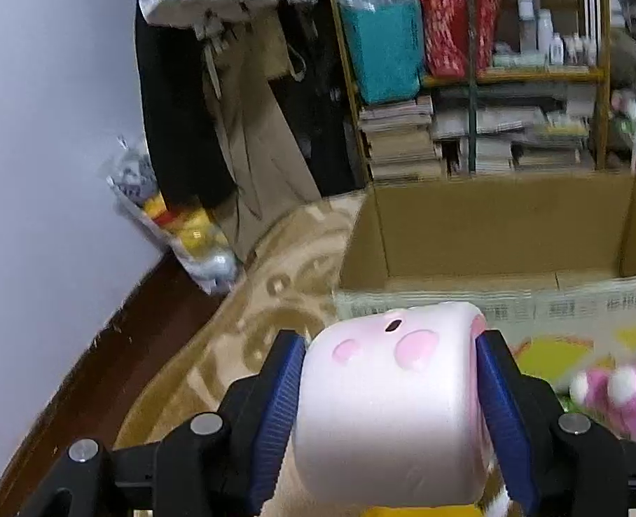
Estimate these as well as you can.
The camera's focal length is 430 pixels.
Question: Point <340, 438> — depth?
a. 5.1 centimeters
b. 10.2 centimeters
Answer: b. 10.2 centimeters

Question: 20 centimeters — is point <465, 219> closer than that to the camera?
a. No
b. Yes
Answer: a. No

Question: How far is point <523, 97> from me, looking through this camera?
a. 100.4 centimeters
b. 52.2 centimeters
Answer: a. 100.4 centimeters

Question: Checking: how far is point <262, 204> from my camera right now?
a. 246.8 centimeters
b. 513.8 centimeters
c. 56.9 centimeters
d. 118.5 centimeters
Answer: d. 118.5 centimeters

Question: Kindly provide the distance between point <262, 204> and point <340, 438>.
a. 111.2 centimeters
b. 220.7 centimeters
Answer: a. 111.2 centimeters

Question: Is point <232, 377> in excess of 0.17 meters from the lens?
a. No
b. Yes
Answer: b. Yes

